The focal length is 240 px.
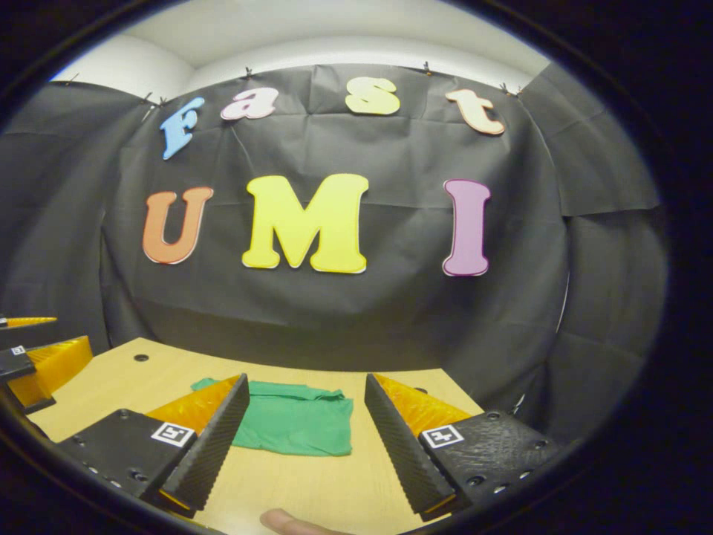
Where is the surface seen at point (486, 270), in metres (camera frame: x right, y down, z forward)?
(0.387, 0.008, 0.630)

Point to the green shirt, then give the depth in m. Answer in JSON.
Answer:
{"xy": [292, 423], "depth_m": 0.395}

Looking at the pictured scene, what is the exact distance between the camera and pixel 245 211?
629 mm

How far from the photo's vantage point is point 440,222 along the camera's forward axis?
628 millimetres

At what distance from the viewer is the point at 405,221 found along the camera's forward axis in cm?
63.8

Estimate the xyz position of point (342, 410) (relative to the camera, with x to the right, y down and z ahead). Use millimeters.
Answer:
(-15, 384, 473)

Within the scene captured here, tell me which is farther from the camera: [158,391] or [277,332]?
[277,332]

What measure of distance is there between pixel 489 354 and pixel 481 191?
1.855ft

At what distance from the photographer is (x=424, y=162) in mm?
650

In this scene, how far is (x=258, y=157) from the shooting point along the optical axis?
638 mm

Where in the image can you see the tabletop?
[316,490]

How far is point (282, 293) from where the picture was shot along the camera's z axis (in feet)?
2.024

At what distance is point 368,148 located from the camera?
659 mm

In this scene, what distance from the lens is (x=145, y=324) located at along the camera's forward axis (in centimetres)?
59.2

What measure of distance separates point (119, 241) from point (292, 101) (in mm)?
922

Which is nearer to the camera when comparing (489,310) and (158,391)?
(158,391)

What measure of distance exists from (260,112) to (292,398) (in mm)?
1059

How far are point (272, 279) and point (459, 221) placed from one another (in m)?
0.555
